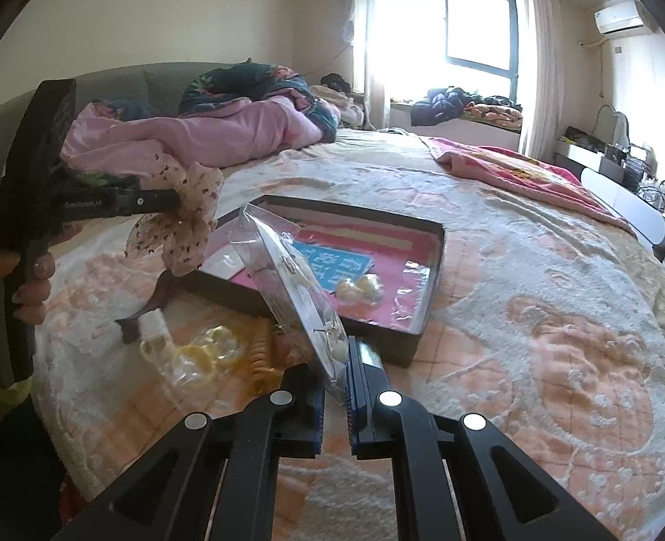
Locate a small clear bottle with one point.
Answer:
(156, 340)

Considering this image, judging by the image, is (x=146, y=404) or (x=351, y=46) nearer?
(x=146, y=404)

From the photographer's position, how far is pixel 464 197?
56.5cm

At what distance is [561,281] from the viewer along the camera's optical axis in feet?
0.995

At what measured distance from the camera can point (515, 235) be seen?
1.396 feet

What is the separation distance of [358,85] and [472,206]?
2.451 m

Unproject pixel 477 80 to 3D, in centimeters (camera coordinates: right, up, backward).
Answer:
(171.0, 225.5, -233.2)

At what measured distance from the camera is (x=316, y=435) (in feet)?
0.220

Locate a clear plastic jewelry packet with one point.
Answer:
(288,268)

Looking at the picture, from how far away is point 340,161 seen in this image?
0.825 metres

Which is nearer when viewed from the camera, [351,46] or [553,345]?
[553,345]

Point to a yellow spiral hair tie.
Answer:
[259, 358]

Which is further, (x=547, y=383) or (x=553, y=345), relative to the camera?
(x=553, y=345)

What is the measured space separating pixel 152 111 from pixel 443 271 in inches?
59.67

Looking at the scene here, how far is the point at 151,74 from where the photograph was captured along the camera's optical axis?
3.216 ft

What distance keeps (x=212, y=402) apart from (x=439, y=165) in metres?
0.892

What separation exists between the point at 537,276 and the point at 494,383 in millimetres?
227

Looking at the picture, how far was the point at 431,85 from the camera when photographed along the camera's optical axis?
2454 mm

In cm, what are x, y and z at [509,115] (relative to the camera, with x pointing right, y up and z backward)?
(178.0, 157.3, -201.5)

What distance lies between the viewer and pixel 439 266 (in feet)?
0.887
